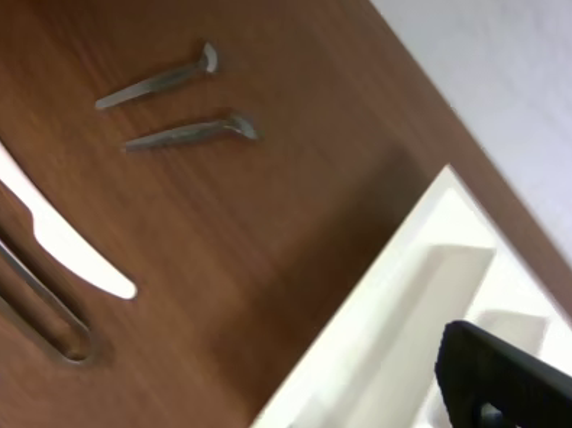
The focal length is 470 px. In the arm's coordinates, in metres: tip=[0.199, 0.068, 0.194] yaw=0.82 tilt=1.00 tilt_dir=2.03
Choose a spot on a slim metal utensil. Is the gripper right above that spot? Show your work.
Slim metal utensil: at (197, 132)
Going straight down, the gripper lands at: (36, 384)
Offset right in the image ~ 0.092 m
Offset up in the image ~ 0.193 m
Image right, in the arm's axes = (cos(yaw), sin(yaw)) = (cos(0.82), sin(0.82)) = (0.682, 0.731)
Image up, in the arm's axes = (-sin(yaw), cos(yaw)) = (-0.731, 0.682)
Move = offset right * image right + offset up * image up = 0.092 * (0.682, 0.731) + 0.193 * (-0.731, 0.682) = (-0.078, 0.199) m
Goal = tip + move = (0.199, 0.068) + (-0.078, 0.199) = (0.121, 0.267) m
Distance to move = sqrt((-0.078)**2 + 0.199**2) = 0.214 m
Lined up (within 0.02 m)? 0.214 >= 0.02, so no
